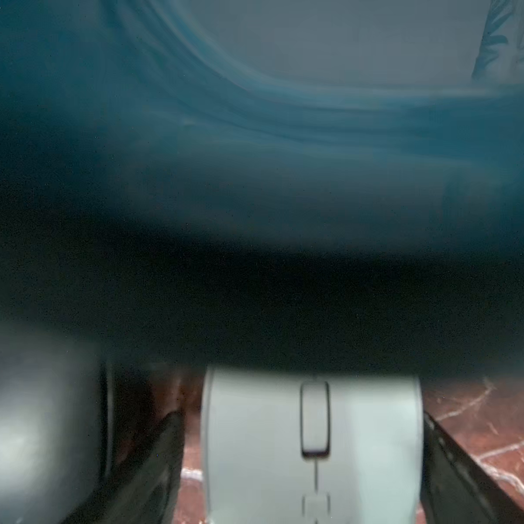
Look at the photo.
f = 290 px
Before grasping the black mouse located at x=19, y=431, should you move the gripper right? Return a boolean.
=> false
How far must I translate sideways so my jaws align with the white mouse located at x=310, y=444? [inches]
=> right: 0.1 in
